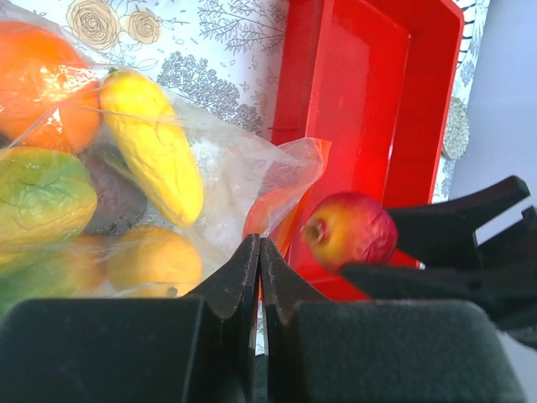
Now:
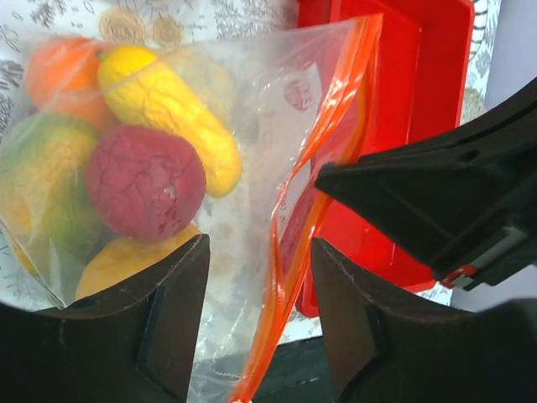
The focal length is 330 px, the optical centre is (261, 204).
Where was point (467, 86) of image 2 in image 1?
[452, 97]
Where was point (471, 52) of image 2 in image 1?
[458, 62]
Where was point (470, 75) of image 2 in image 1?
[455, 84]
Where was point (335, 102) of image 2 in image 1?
moved
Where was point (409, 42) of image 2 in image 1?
[398, 48]
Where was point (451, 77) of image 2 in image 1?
[438, 87]
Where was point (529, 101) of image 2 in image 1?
moved
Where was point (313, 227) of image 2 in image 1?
moved
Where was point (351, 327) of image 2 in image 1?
on the gripper
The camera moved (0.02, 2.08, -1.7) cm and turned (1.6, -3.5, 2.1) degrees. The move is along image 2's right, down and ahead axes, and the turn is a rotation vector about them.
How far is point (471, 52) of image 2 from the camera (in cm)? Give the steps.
Same point in image 1: (458, 62)
Lens distortion: small
Without the rotation = (458, 62) rotated by (-1.6, 3.5, -2.1) degrees = (478, 60)
Disparity in y = 60 - 52 = 8 px, too small to triangulate
Estimated depth ≈ 64.3 cm
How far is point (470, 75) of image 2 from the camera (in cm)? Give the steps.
Same point in image 1: (455, 84)
Lens distortion: small
Without the rotation = (455, 84) rotated by (-1.6, 3.5, -2.1) degrees = (476, 82)
Disparity in y = 82 - 75 = 7 px, too small to triangulate
Estimated depth ≈ 65.6 cm
